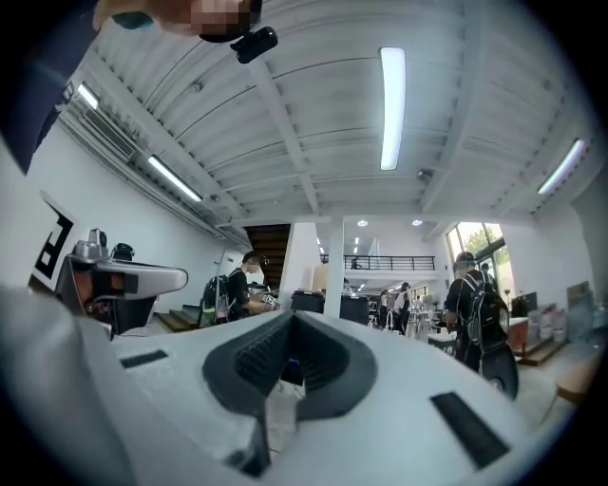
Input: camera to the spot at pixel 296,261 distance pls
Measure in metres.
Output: 2.856 metres.
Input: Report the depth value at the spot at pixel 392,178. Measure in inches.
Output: 66.9 inches.
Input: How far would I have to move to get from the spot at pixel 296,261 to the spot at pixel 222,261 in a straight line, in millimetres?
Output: 2676 millimetres.
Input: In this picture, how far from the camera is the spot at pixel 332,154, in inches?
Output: 61.8 inches.
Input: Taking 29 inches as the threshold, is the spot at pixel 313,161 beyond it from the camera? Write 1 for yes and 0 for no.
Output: 1
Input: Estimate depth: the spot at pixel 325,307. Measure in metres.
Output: 1.858 metres.
